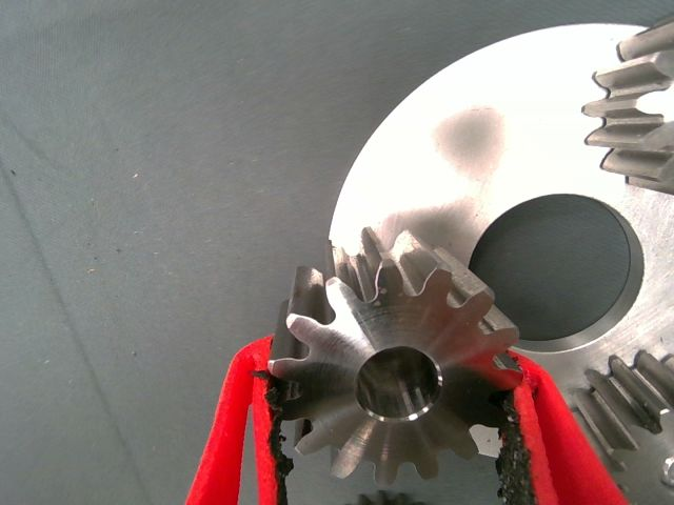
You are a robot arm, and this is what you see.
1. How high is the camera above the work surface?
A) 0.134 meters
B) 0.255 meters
A) 0.134 meters
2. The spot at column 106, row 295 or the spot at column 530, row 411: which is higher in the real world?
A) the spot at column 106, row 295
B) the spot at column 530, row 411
B) the spot at column 530, row 411
